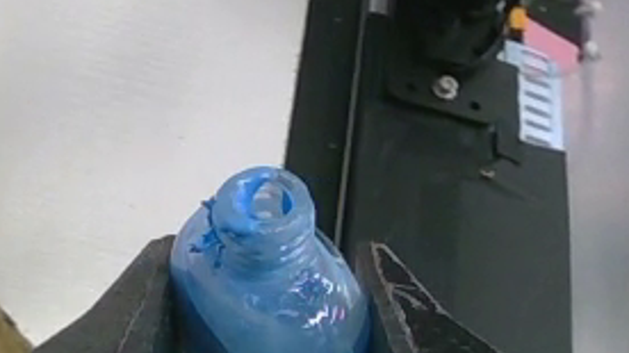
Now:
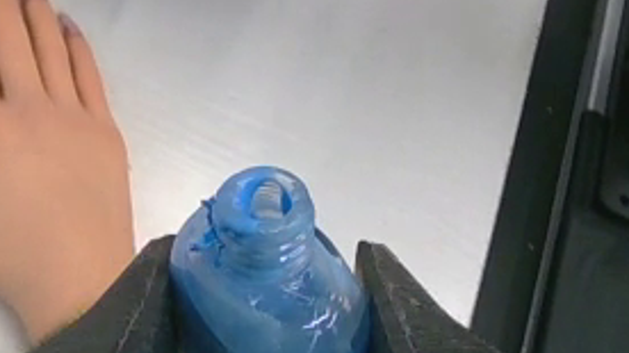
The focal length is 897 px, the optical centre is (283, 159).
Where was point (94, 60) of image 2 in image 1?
out of view
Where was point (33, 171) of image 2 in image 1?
out of view
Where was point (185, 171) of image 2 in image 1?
out of view
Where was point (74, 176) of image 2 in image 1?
out of view
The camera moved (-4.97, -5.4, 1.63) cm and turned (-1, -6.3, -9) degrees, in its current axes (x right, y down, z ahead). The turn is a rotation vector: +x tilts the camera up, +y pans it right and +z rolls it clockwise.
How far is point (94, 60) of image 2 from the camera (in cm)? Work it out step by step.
In image 1: out of view, so can't triangulate
Estimated depth ≈ 43.8 cm
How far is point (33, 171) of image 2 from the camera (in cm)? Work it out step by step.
In image 1: out of view, so can't triangulate
Estimated depth ≈ 37.1 cm
